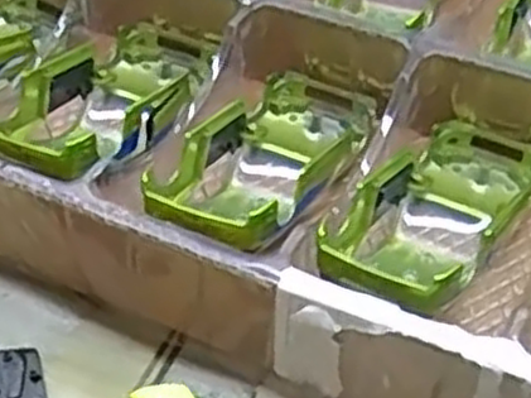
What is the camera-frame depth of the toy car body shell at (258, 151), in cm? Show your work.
Opposite edges: (144, 206), (374, 106)
Physical span across the view ≈ 10.5 cm
Span in pixels = √((374 - 144)² + (206 - 106)²) = 251 px
Focal length ≈ 930 px
Distance = focal length · physical span / span in pixels = 930 · 10.5 / 251 = 38.9 cm
